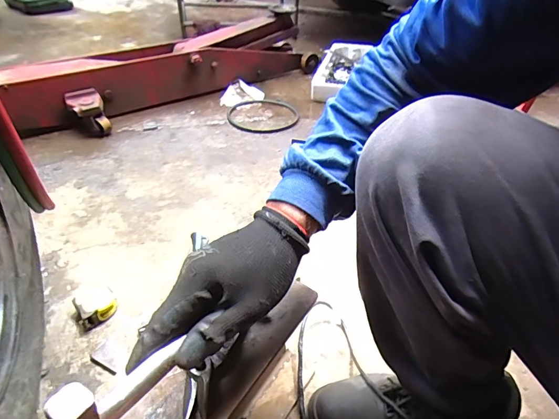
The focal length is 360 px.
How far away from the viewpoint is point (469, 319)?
10.67 inches

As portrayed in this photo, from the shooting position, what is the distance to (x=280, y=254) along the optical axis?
1.074 feet

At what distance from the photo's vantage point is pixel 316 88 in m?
1.582

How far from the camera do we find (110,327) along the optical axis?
710 mm

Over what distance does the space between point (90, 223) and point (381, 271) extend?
2.737 feet

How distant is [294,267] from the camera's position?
33.5 cm

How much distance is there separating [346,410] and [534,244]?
398 mm

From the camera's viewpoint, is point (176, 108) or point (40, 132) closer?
point (40, 132)

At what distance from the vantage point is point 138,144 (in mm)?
1247

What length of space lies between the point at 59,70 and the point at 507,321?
1.384 m

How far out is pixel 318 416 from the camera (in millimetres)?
528

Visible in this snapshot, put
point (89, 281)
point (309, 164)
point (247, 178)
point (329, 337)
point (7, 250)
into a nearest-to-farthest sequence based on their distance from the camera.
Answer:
point (309, 164), point (7, 250), point (329, 337), point (89, 281), point (247, 178)

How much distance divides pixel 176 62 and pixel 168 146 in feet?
1.344

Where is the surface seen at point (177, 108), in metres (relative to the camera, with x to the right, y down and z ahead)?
(-0.403, -0.402, 1.472)

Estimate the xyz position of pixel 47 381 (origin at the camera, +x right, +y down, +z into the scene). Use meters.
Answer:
(-0.383, 0.286, 0.630)

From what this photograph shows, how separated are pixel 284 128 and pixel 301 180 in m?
1.062

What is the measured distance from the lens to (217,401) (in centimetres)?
36.3

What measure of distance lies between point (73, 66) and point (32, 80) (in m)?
0.127

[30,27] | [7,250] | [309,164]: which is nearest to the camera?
[309,164]

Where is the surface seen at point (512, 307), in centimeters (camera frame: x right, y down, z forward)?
(18.2, 7.7, 27.0)

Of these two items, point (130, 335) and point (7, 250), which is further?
point (130, 335)

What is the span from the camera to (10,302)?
53.8cm

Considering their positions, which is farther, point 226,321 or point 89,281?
point 89,281
